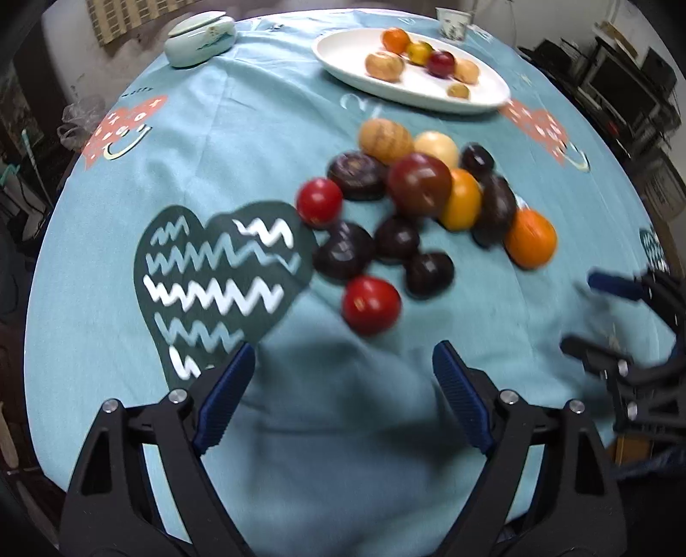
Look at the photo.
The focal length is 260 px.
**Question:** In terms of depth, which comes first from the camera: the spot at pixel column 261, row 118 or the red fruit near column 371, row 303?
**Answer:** red fruit near column 371, row 303

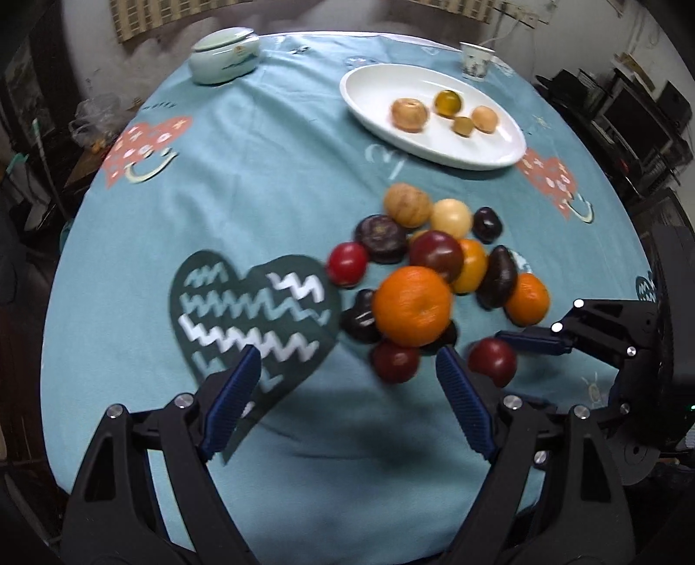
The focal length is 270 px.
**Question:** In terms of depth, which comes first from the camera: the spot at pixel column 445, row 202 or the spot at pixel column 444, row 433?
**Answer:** spot at pixel column 444, row 433

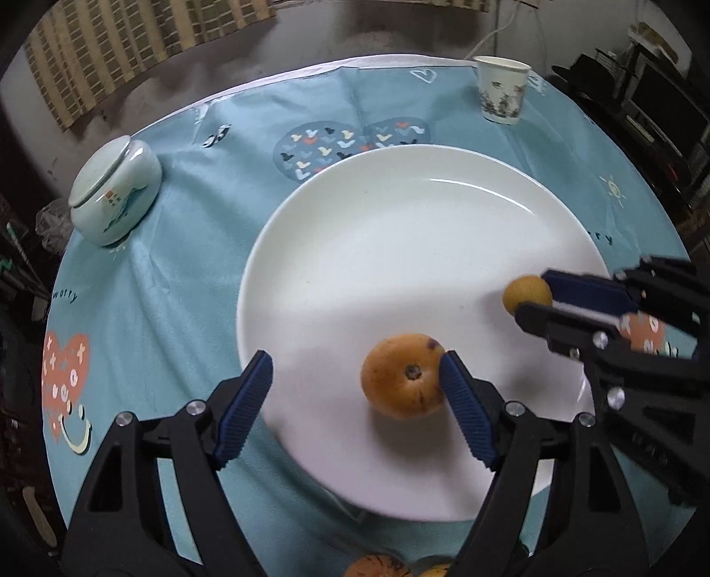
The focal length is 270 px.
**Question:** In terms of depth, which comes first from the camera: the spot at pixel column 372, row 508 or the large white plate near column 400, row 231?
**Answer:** spot at pixel column 372, row 508

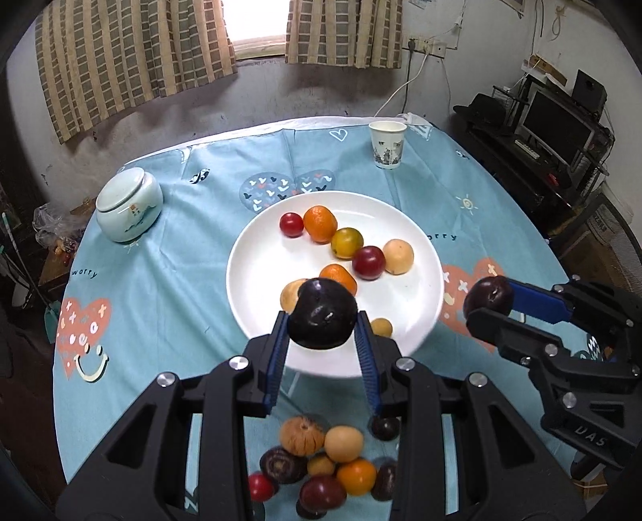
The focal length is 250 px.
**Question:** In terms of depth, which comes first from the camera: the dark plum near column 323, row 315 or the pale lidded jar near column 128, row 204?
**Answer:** dark plum

